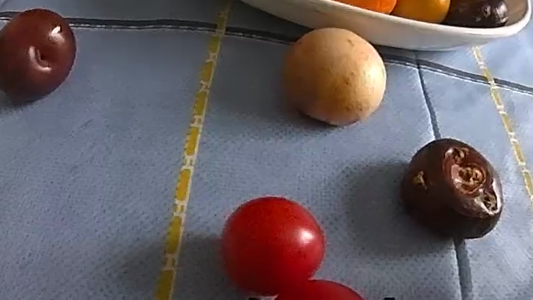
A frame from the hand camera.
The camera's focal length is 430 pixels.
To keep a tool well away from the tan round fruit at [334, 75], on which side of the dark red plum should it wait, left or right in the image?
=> left
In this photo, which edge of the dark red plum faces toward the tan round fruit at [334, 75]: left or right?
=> right
